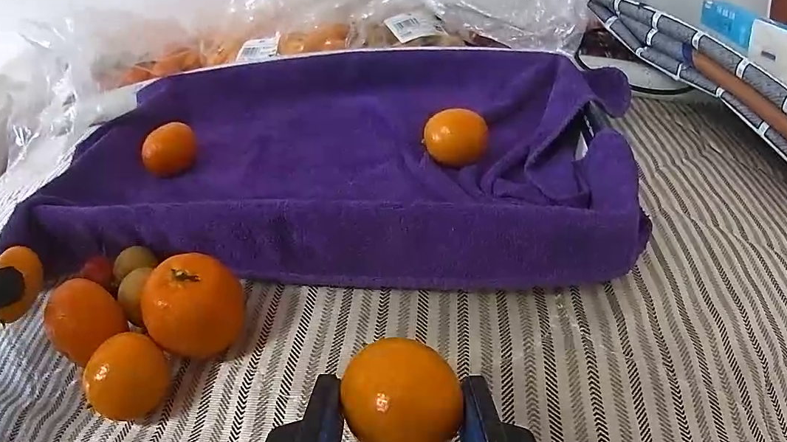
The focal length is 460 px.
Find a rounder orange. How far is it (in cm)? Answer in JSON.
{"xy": [401, 398], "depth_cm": 10.0}
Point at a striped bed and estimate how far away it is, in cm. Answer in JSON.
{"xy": [725, 398], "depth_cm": 13.3}
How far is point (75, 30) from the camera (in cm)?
30.9
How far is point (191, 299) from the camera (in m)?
0.151
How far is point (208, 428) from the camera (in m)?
0.151
